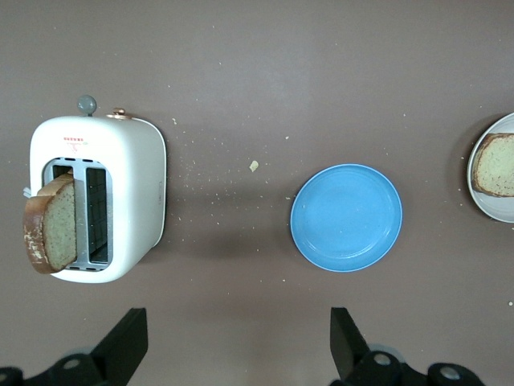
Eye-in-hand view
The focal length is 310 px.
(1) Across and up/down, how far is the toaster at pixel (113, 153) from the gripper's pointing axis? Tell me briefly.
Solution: Move the gripper 17.2 centimetres left and 9.6 centimetres up.
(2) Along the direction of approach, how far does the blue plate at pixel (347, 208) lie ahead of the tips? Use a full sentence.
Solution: Projected onto the approach axis, the distance from the fingertips to the blue plate comes to 40.1 centimetres.
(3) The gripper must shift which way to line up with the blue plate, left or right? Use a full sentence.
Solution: To bring the tool in line with the blue plate, nudge it right.
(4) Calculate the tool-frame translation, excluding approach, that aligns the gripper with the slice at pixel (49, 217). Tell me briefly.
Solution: Move the gripper 22.8 centimetres left and 2.2 centimetres up.
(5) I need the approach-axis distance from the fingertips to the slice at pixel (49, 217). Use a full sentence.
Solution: Ignoring sideways offset, the slice at pixel (49, 217) is ahead of the fingertips along the approach axis by 18.6 centimetres.
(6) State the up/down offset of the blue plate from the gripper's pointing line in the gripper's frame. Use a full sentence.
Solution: According to the wrist camera, the blue plate sits relative to the claw's center line at 0.5 centimetres up.
